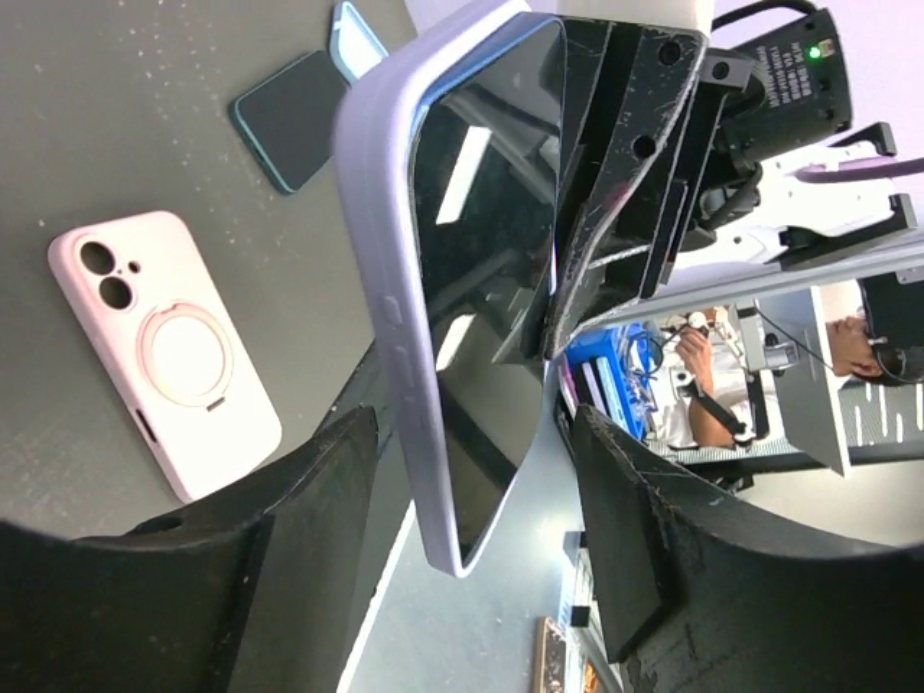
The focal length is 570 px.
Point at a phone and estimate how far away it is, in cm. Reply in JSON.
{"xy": [133, 277], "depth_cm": 27.8}
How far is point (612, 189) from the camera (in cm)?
19.2
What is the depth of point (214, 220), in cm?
34.7
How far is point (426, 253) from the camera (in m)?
0.101
